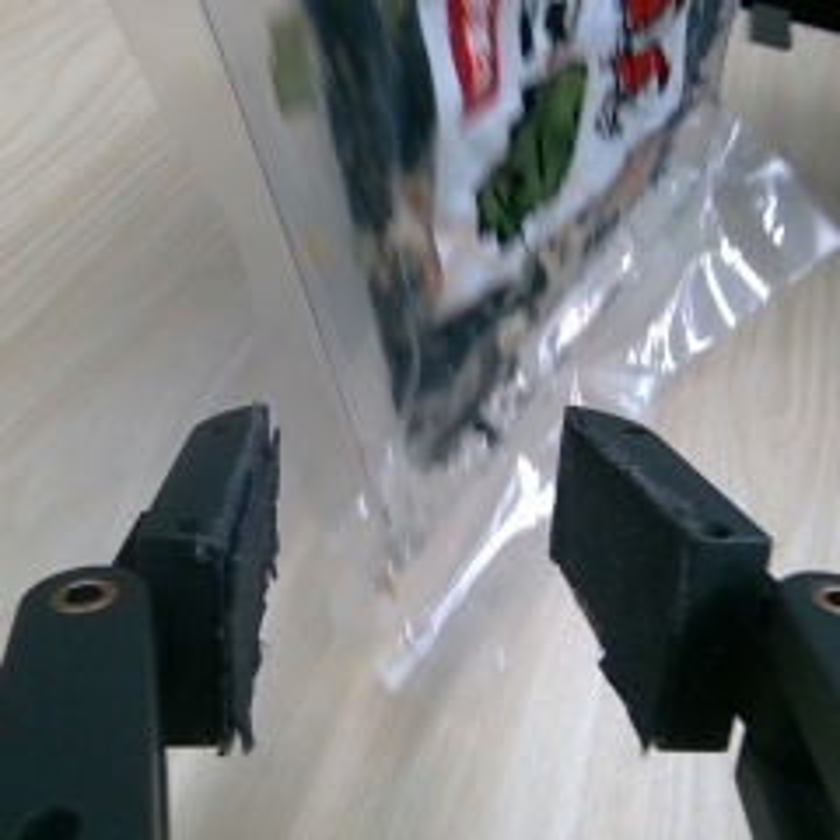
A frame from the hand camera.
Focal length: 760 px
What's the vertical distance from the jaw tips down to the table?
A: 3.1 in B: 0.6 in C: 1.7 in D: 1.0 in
A

